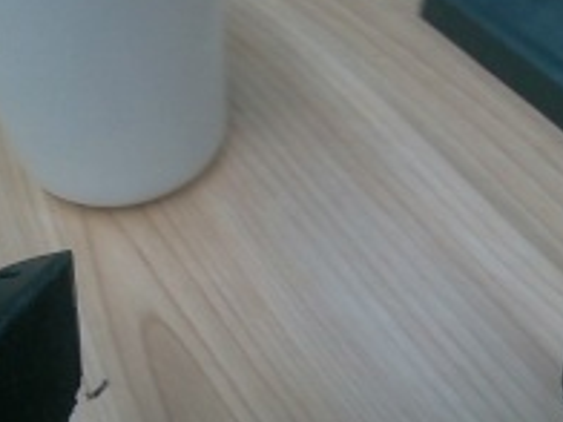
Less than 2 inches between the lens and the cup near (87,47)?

No.

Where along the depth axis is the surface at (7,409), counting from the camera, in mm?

It's 69 millimeters away.

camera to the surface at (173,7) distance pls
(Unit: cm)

Around 14.3 centimeters.

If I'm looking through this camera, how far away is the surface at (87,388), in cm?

The surface at (87,388) sits about 14.5 centimeters away.

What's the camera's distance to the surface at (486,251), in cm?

That's 17.2 centimeters.

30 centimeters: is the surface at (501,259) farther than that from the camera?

No.

